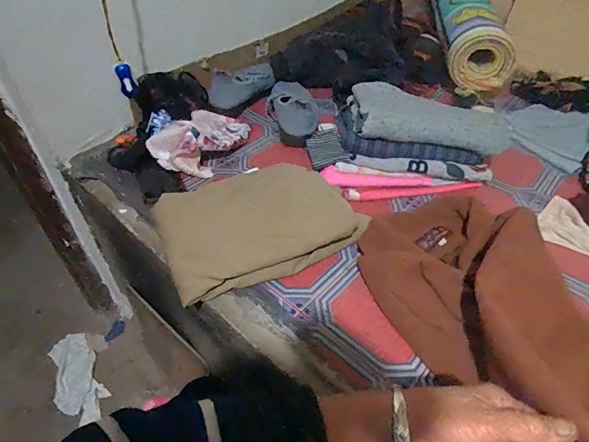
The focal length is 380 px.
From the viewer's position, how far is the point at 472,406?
29.2 centimetres

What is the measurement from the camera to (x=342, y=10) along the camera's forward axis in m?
1.09

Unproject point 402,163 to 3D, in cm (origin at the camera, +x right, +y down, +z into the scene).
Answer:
(20.3, -10.8, 74.4)

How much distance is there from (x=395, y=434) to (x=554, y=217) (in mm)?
594

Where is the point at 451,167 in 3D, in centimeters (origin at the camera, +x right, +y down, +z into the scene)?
(29.5, -10.2, 75.1)

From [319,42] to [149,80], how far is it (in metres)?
0.46

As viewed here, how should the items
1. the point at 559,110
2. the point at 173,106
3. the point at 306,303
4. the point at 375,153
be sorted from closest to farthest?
the point at 306,303 < the point at 375,153 < the point at 173,106 < the point at 559,110

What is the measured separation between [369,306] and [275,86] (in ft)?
2.08

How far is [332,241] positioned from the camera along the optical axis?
0.59 meters

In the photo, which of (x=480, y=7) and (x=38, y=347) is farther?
(x=38, y=347)

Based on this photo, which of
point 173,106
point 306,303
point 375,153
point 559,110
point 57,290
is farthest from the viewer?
point 57,290

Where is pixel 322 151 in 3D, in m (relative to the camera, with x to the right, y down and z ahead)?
(0.053, -0.135, 0.746)

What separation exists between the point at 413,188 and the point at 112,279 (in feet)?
2.73

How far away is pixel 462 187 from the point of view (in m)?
0.77

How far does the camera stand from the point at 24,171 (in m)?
0.75

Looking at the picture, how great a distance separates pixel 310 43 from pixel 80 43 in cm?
55.2

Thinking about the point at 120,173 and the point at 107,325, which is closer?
the point at 120,173

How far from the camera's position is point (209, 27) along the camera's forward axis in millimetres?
1071

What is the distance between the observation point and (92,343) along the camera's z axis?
108.9cm

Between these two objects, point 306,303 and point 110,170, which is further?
point 110,170

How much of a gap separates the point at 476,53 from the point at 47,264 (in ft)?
4.00

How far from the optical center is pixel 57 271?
1022mm

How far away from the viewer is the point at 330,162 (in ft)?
2.40
